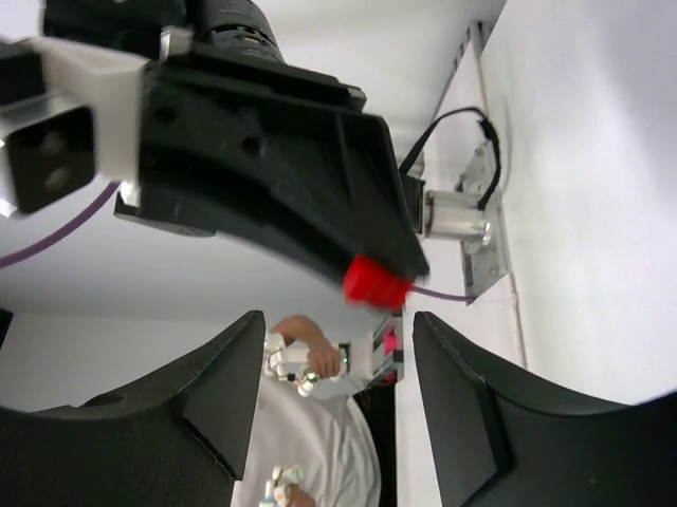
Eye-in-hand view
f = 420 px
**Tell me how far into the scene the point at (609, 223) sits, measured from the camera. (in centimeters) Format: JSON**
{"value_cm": 32.8}

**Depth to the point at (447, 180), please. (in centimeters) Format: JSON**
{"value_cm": 71.9}

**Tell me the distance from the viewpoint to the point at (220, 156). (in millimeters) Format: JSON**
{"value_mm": 160}

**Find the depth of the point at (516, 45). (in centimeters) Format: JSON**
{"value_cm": 51.1}

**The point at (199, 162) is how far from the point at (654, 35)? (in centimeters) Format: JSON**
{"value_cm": 33.1}

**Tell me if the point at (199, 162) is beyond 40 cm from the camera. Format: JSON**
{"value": false}

